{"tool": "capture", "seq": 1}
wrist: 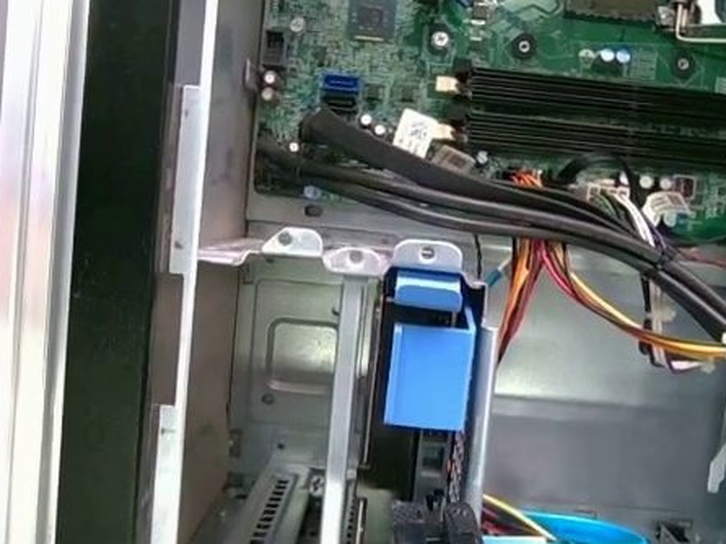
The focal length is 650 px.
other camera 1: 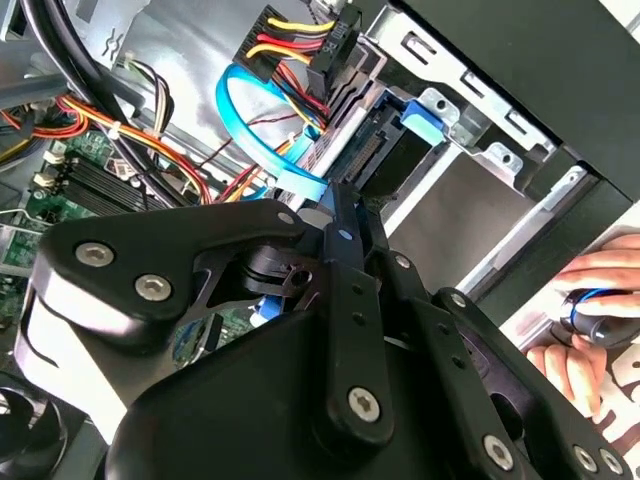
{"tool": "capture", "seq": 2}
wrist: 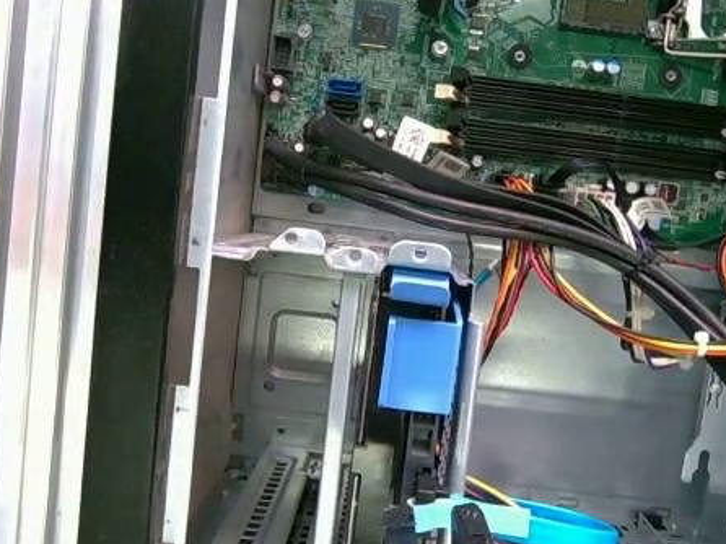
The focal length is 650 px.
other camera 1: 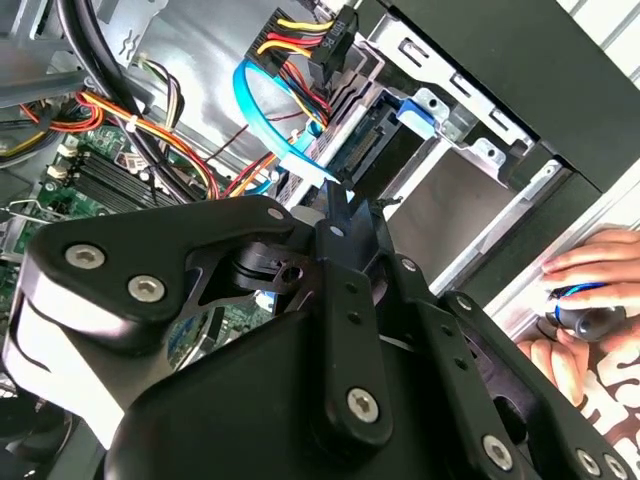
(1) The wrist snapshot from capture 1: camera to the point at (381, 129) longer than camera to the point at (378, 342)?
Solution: yes
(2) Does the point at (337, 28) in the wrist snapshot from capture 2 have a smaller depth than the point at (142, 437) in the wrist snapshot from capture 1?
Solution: no
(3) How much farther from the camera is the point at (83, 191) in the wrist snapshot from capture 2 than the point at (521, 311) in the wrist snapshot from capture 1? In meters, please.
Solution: 0.092
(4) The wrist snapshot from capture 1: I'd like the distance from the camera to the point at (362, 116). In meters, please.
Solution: 0.297
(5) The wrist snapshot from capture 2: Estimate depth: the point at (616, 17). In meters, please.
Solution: 0.302
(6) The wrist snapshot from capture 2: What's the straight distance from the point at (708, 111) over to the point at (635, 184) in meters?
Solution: 0.052
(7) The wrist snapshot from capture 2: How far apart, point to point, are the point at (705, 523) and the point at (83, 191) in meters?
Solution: 0.365
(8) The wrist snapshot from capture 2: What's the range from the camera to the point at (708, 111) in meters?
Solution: 0.301
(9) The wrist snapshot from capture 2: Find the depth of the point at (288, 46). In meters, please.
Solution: 0.308
